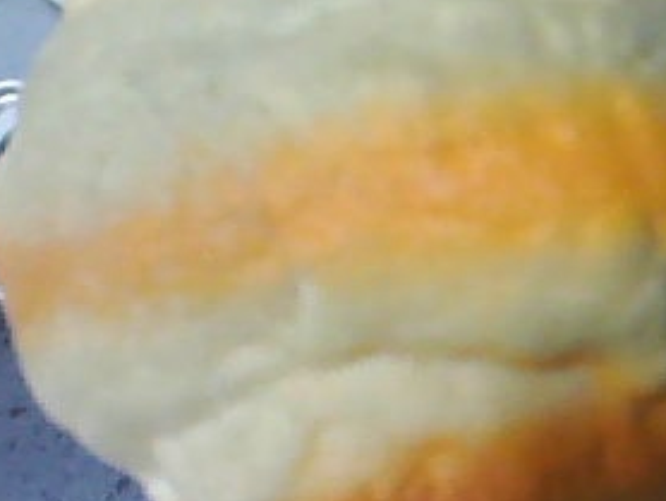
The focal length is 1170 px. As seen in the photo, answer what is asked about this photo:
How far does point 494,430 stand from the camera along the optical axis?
83 millimetres

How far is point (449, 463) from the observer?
0.083 meters

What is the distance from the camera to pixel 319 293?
0.084m

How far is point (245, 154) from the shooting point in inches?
3.39

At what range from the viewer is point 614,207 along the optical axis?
0.267 ft

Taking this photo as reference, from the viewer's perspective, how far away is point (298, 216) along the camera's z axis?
0.084 metres

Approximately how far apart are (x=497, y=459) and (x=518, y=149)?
0.022 meters

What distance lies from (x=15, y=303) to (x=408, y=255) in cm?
3.4

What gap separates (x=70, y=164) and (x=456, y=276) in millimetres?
31

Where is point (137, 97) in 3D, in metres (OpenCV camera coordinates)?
(-0.014, -0.011, 0.092)

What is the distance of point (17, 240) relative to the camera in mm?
95

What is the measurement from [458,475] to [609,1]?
0.038 metres

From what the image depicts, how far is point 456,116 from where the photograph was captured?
8.3 cm

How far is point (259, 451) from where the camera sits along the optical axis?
8.7cm

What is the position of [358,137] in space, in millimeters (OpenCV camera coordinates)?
(2, -8, 84)

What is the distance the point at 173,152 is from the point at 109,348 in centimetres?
1.5

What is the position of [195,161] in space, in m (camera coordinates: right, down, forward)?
(-0.010, -0.006, 0.087)

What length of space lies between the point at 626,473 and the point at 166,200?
4.0cm
